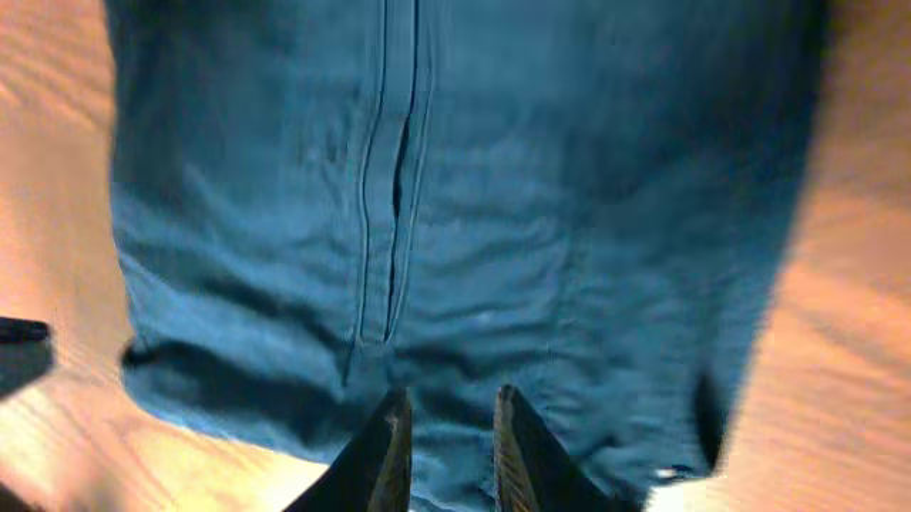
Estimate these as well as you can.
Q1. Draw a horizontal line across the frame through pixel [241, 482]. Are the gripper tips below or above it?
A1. The gripper tips appear above pixel [241, 482] in the frame.

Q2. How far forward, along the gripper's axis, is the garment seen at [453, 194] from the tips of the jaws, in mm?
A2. About 101 mm along the axis.

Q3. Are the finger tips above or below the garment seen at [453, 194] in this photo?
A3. In the photo, the finger tips are below the garment seen at [453, 194].

